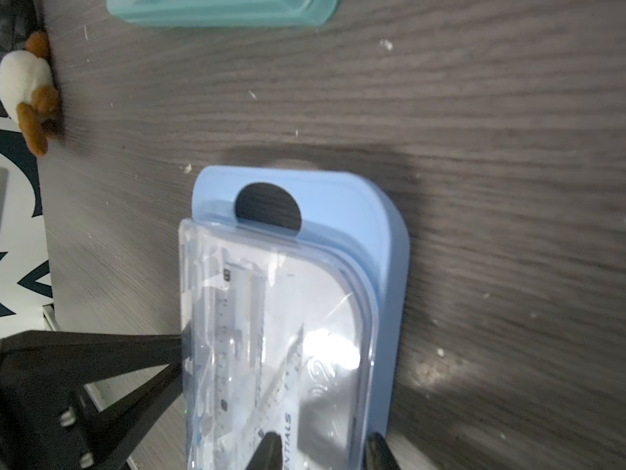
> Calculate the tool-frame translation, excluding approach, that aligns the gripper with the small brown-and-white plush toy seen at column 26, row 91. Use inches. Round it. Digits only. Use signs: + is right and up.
(-12, 4)
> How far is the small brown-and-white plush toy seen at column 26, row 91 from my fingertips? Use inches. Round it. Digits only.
17
